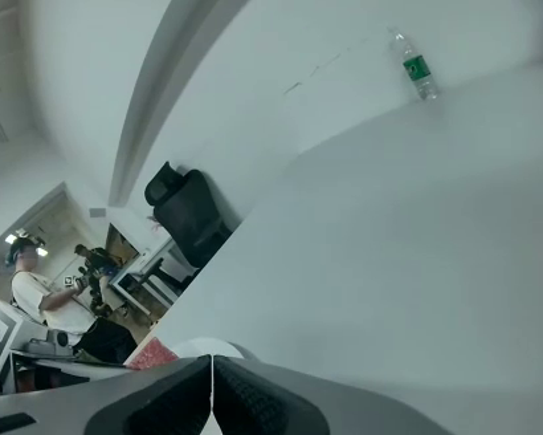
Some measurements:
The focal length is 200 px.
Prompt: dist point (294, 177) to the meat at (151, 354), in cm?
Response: 56.9 cm.

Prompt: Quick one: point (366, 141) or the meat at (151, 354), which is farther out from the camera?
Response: Point (366, 141).

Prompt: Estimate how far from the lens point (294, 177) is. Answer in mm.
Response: 617 mm.

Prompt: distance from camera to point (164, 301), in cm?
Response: 186.2 cm.

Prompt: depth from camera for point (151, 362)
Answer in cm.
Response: 13.4 cm.

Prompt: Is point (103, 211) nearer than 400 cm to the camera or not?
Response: Yes.

